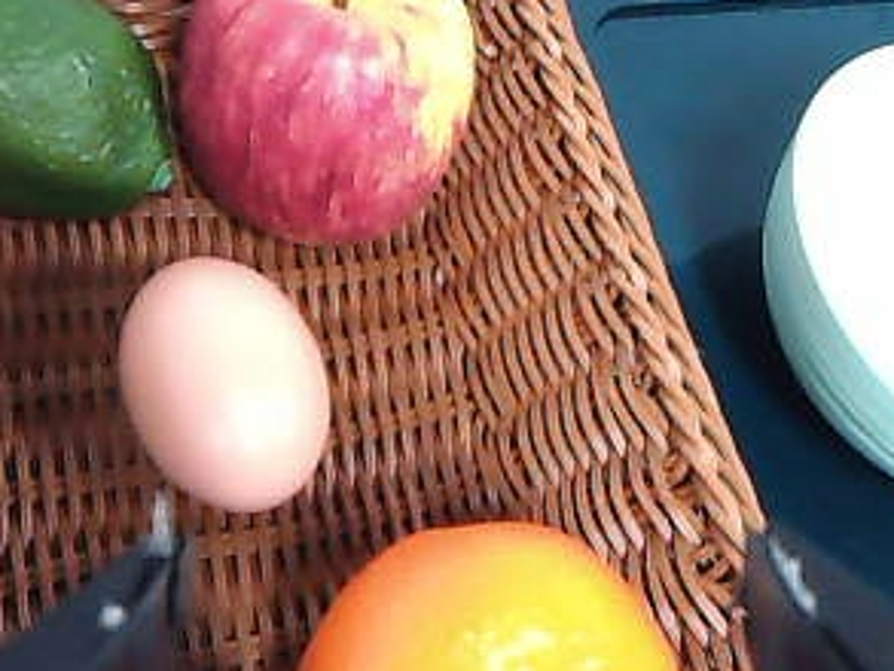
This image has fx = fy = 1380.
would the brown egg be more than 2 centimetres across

Yes

